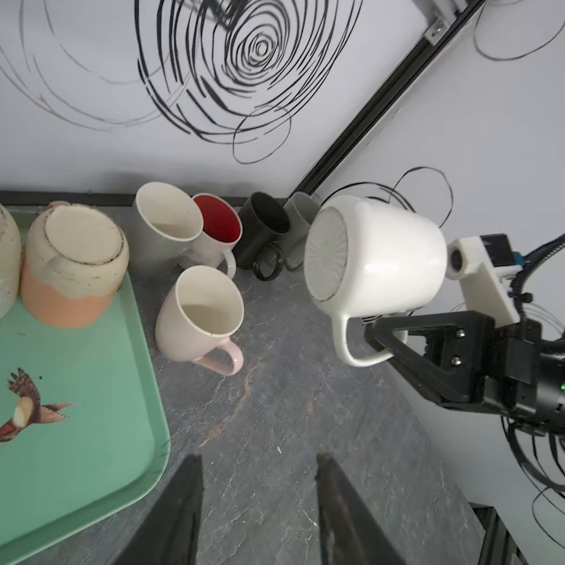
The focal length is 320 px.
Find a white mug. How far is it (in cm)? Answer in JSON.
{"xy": [374, 250], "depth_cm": 22.1}
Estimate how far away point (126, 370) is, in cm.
34.8
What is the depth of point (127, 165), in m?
0.466
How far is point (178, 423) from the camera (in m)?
0.357
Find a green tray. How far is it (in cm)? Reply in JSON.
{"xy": [76, 467], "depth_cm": 28.4}
